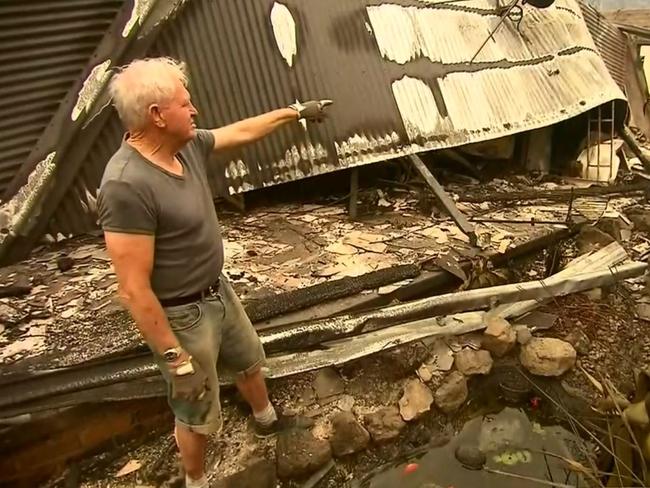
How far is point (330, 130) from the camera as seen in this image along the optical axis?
495cm

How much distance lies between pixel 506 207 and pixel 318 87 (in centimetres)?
210

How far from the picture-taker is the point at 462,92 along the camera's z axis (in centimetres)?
559

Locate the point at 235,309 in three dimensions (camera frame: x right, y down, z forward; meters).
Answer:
(-0.43, 0.31, 2.76)

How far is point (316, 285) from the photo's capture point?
3.79m

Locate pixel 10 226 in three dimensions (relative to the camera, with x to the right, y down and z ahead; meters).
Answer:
(-2.20, -0.12, 4.02)

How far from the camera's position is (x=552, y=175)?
6.75 m

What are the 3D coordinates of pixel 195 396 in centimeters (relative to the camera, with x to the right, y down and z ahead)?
(-55, 65, 244)

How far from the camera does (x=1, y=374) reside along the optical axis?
2.91 m

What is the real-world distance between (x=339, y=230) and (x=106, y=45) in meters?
2.25

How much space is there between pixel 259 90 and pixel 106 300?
2.14 metres

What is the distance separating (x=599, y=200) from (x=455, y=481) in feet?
12.1

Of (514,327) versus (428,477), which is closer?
(428,477)

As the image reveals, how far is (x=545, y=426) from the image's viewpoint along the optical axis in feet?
11.9

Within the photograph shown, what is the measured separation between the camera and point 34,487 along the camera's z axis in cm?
289

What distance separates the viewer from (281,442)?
10.4ft

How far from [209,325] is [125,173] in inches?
31.0

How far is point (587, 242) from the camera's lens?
4.86 meters

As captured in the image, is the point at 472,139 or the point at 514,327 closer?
the point at 514,327

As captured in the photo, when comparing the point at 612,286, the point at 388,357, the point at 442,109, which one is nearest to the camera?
the point at 388,357

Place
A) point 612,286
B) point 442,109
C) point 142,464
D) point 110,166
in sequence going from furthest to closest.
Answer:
point 442,109
point 612,286
point 142,464
point 110,166

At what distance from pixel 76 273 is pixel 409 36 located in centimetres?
362
